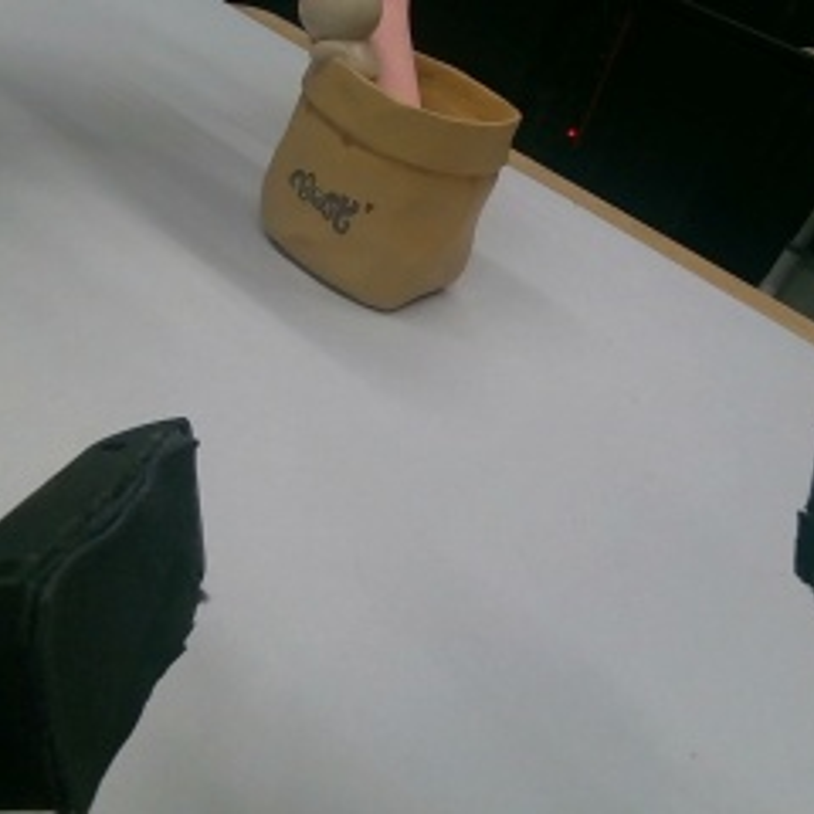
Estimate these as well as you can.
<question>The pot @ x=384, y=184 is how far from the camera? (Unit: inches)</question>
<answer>Roughly 9.9 inches.</answer>
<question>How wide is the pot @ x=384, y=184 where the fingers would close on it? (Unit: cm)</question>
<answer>Roughly 7.7 centimetres.</answer>
